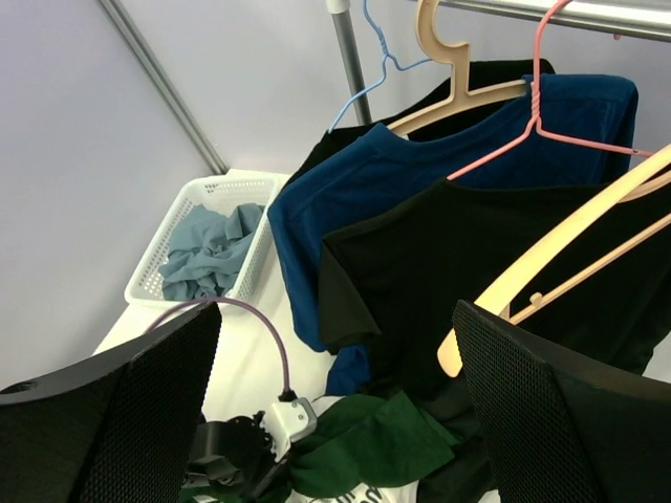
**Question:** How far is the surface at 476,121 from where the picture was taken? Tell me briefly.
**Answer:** The camera is 41.8 cm from the surface at 476,121.

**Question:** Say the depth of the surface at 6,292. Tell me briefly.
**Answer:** I'd say 75.3 cm.

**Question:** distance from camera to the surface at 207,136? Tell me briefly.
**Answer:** About 107.0 cm.

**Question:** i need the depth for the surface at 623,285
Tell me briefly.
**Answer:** About 45.4 cm from the camera.

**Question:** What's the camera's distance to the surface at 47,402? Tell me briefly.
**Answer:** Approximately 6.3 cm.

